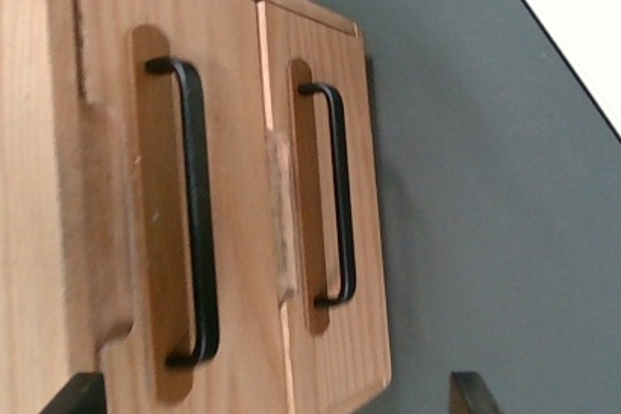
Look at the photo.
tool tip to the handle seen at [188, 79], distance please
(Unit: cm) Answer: 20.4 cm.
